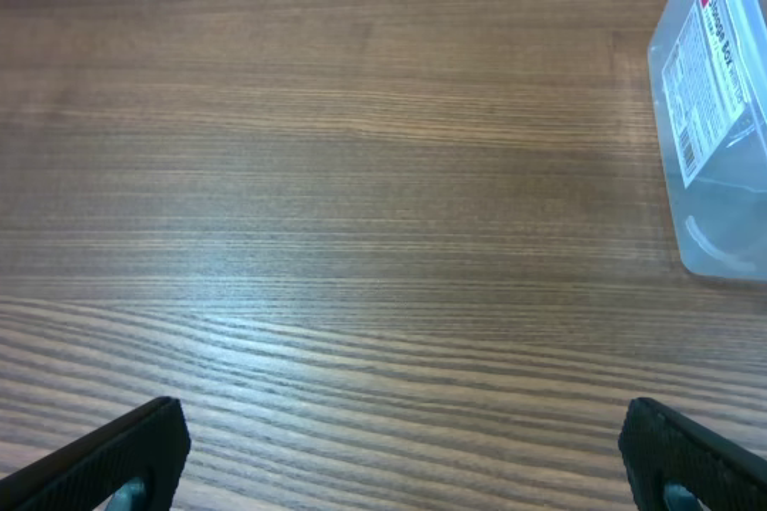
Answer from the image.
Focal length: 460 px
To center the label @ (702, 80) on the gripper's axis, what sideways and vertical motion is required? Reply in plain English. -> The gripper should go 13.5cm to the right and 5.3cm up.
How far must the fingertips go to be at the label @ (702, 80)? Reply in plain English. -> The fingertips are 21.2cm from the label @ (702, 80).
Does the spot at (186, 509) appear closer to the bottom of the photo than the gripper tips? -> Yes.
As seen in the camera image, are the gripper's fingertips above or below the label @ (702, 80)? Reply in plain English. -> In the camera image, the gripper's fingertips are below the label @ (702, 80).
